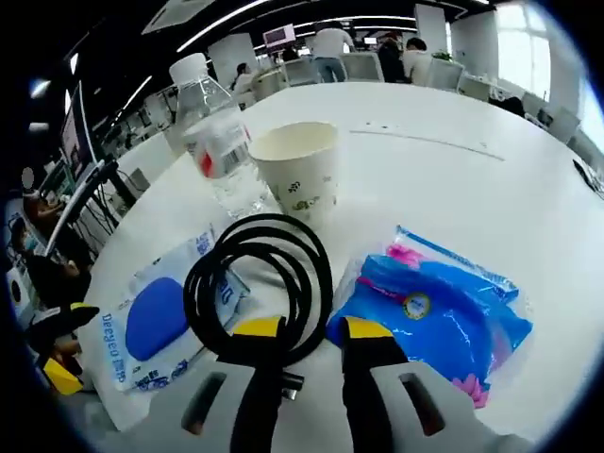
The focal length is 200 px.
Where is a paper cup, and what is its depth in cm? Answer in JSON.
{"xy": [290, 176], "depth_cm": 13.5}
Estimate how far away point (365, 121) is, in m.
0.34
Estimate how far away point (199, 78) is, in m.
0.10
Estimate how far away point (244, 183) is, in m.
0.17
